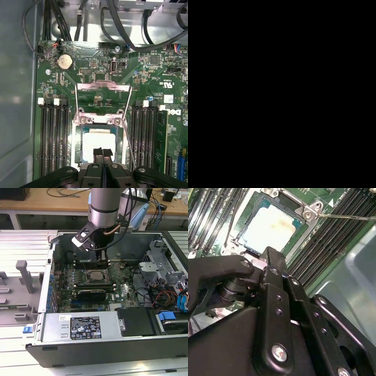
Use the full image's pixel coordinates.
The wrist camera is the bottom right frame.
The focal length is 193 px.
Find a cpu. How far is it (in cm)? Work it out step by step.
Pixel: (269, 226)
Edges: (256, 252), (282, 211)
Size in the image = √((282 - 256)² + (252 - 211)²) = 49 px
Actual size ≈ 5.0 cm
Depth = focal length × actual size / size in the image = 193 × 5.0 / 49 = 19.7 cm
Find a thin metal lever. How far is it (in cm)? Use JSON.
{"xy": [350, 217], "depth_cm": 19.3}
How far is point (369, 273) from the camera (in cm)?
18.4
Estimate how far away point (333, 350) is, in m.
0.075
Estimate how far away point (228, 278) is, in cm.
10.1
